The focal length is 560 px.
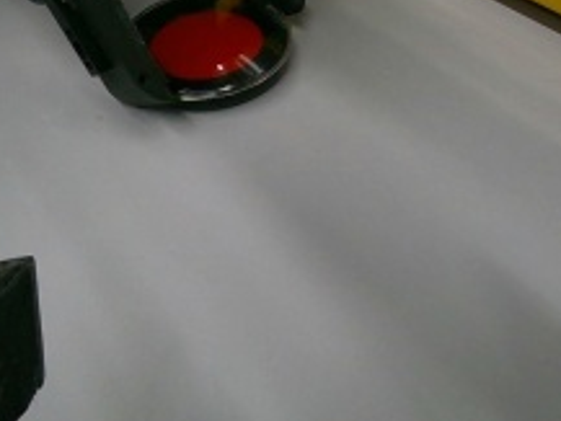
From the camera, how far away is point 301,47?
0.208 m

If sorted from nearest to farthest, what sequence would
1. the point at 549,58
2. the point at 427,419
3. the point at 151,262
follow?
the point at 427,419 → the point at 151,262 → the point at 549,58

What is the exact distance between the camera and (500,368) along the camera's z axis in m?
0.131

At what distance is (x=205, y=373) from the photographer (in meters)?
0.132

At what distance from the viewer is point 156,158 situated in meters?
0.176

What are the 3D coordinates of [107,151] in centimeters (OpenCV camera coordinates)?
(-5.6, -1.9, 17.9)

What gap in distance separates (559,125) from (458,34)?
53 millimetres

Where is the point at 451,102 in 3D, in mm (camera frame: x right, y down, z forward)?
(56, -35, 188)

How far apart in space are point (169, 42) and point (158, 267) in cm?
9.0

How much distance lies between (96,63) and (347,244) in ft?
0.305

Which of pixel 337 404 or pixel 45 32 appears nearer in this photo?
pixel 337 404

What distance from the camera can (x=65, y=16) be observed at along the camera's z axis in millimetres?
162

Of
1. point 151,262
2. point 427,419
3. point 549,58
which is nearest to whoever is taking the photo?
point 427,419

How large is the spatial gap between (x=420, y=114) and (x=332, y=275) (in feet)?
0.222

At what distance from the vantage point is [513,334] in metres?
0.136

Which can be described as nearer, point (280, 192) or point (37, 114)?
point (280, 192)

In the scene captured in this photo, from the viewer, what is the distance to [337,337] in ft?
0.449

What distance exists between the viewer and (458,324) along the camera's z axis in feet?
0.454

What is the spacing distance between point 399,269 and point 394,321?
0.015m

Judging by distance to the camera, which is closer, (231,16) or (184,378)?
(184,378)

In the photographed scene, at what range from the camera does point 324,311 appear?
14.1 cm

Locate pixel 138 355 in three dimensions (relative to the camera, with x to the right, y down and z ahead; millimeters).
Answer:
(-35, 36, 135)

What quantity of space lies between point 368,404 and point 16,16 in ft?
0.669
